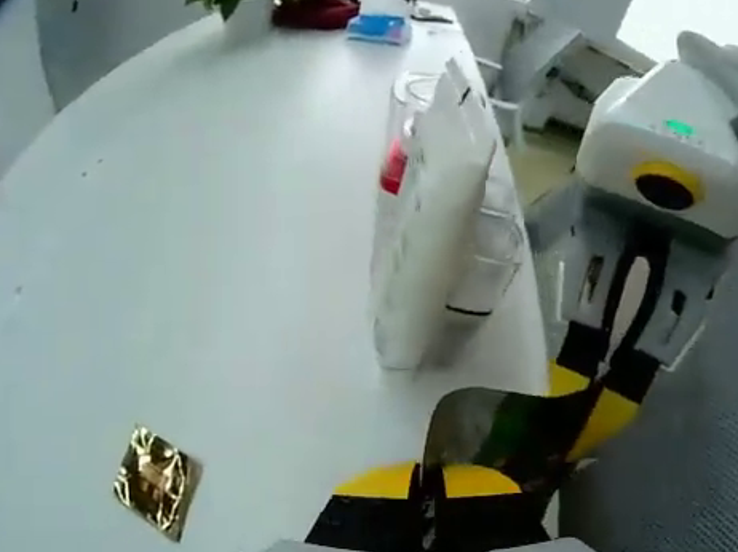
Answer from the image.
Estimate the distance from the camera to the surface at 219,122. It's about 0.409 metres away.
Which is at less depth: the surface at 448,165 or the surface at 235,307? The surface at 448,165 is the nearer one.
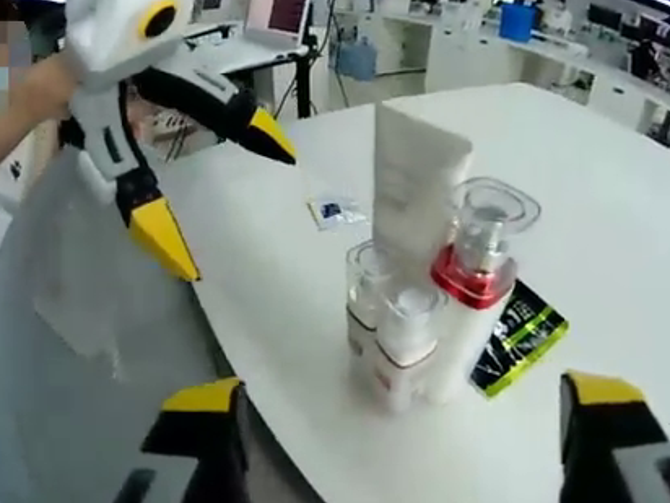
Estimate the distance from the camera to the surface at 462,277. It's about 0.151 metres away.
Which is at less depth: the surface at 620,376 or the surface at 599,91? The surface at 620,376 is the nearer one.
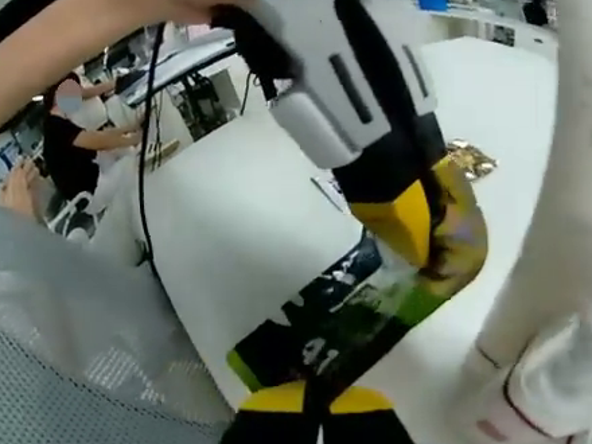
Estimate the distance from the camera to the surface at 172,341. It's about 0.186 metres away.
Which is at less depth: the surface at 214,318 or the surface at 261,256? The surface at 214,318 is the nearer one.
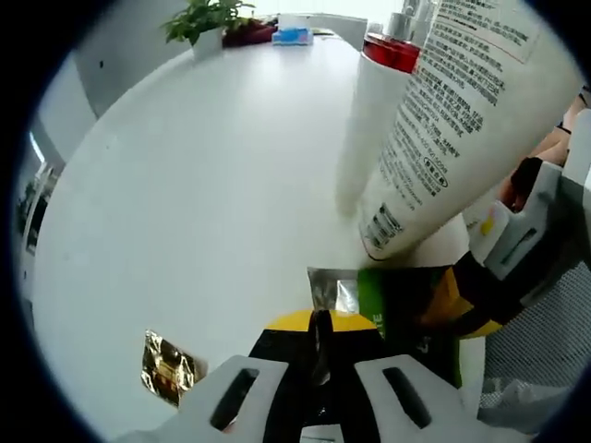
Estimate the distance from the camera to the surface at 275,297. It's about 0.126 metres away.
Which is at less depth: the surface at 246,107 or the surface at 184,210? The surface at 184,210 is the nearer one.
